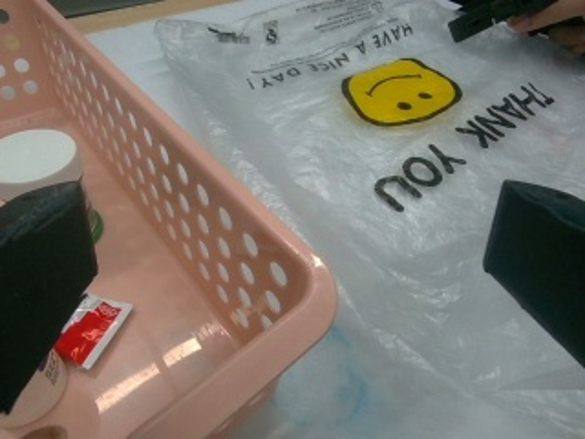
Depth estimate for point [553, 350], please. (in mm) 200 millimeters
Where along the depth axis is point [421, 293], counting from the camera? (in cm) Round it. 21 centimeters
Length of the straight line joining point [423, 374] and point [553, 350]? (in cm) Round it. 7 centimeters
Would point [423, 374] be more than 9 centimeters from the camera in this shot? yes
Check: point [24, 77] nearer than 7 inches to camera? no
